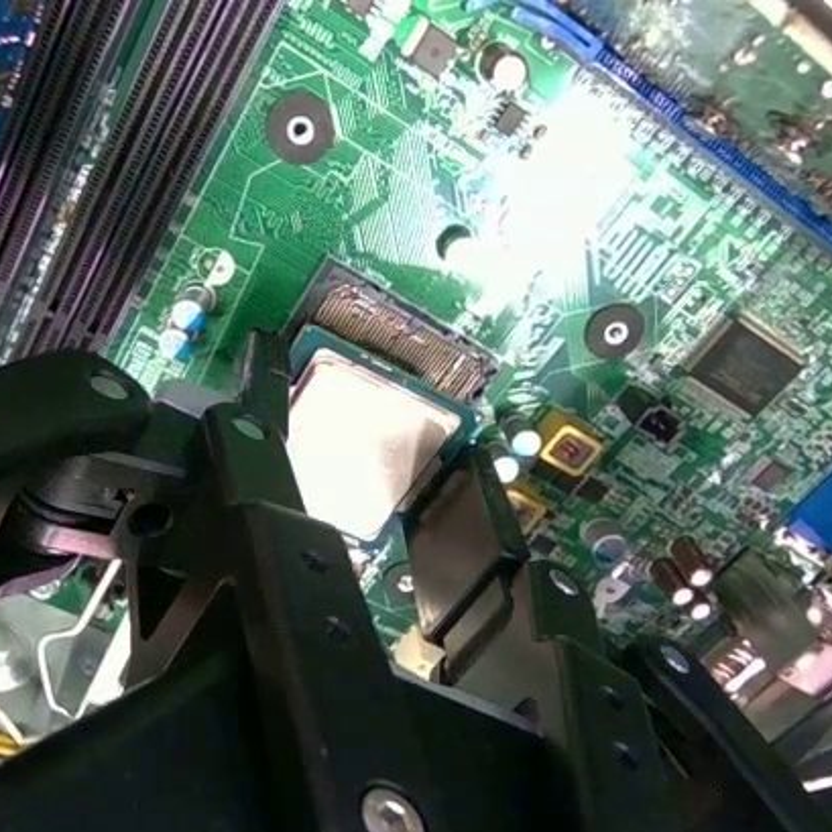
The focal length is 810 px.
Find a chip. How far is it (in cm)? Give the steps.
Location: (739, 365)
Edges: (722, 400), (766, 334)
Span in the image = sqrt((766 - 722)^2 + (400 - 334)^2) = 79 px
Physical span: about 1.6 cm
Distance from the camera = focal length * physical span / span in the image = 810 * 1.6 / 79 = 16.4 cm
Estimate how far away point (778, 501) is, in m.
0.19
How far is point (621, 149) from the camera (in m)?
0.15
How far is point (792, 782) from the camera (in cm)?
10.6
